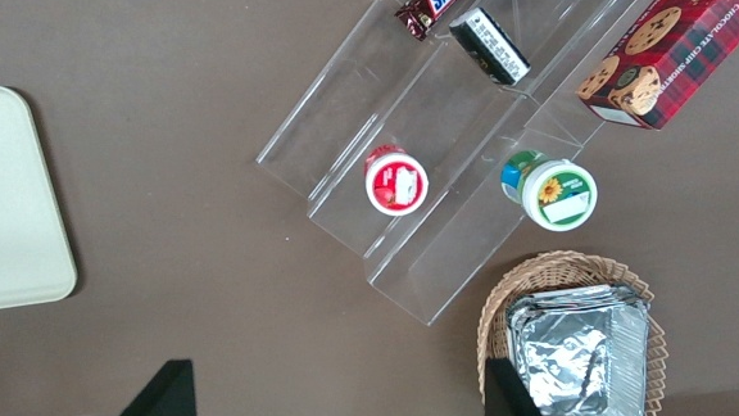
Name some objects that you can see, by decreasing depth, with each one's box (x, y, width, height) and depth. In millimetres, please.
- small black box: [449, 8, 81, 78]; 405 mm
- white round lid: [366, 153, 63, 64]; 400 mm
- white round lid: [521, 159, 77, 72]; 375 mm

